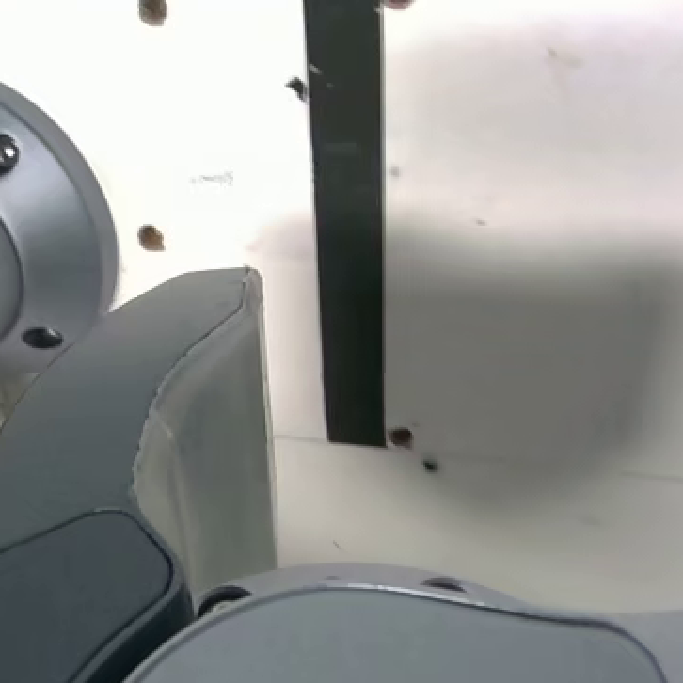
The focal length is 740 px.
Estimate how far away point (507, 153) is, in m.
0.190
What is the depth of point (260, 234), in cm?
22.0
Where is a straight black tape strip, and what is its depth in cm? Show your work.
Location: (345, 192)
Edges: (314, 198), (384, 196)
Size in the image = sqrt((384 - 314)^2 + (198 - 196)^2) = 70 px
Real size: about 2.0 cm
Distance = focal length * real size / size in the image = 740 * 2.0 / 70 = 21.1 cm
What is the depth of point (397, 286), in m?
0.217
